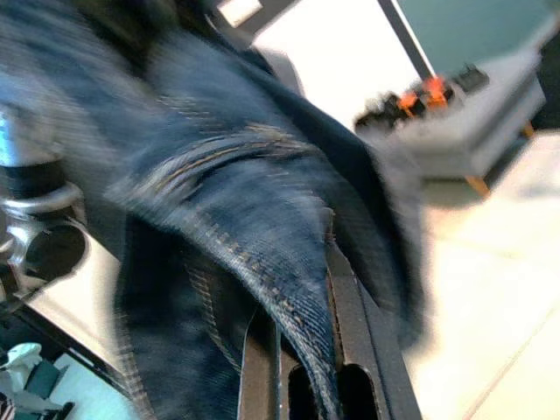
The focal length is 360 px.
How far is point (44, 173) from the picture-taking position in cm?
36.7

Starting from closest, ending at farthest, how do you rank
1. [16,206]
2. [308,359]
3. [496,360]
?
[308,359] < [16,206] < [496,360]

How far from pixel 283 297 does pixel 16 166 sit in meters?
0.39

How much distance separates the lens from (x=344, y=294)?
74mm

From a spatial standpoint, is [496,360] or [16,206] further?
[496,360]

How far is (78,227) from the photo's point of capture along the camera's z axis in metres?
0.40

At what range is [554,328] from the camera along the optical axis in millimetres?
825

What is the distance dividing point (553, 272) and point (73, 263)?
1061 millimetres

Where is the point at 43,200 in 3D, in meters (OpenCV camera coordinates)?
(-0.244, -0.005, 0.371)

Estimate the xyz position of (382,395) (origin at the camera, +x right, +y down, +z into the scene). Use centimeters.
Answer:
(1.8, 3.2, 6.1)

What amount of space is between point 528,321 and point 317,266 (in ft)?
3.37

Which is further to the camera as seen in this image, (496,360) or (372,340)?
(496,360)

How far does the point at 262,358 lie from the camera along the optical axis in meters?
0.07

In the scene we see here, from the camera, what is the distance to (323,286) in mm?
73

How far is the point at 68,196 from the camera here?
15.26 inches

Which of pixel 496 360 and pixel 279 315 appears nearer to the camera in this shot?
pixel 279 315

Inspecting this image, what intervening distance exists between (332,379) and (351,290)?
1.9cm

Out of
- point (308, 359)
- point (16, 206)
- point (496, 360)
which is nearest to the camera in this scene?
point (308, 359)

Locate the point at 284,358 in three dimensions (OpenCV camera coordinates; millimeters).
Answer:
(1, 28, 65)

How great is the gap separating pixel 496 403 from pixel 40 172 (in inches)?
38.61

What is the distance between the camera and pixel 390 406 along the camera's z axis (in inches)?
2.43

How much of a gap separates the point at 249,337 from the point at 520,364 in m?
1.00

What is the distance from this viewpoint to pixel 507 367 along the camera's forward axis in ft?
2.73
